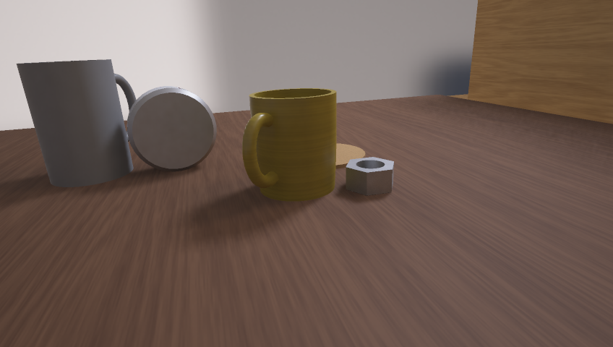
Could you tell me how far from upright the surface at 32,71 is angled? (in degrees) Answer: 0
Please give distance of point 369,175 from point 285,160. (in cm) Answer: 6.9
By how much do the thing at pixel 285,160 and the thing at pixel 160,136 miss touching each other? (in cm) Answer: 7.7
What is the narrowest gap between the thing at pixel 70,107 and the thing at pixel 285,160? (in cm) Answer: 15.0
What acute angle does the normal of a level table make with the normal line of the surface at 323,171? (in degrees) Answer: 87
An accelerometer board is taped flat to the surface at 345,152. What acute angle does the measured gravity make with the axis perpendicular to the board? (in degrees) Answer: 0
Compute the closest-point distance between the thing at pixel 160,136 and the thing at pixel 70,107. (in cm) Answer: 0.4
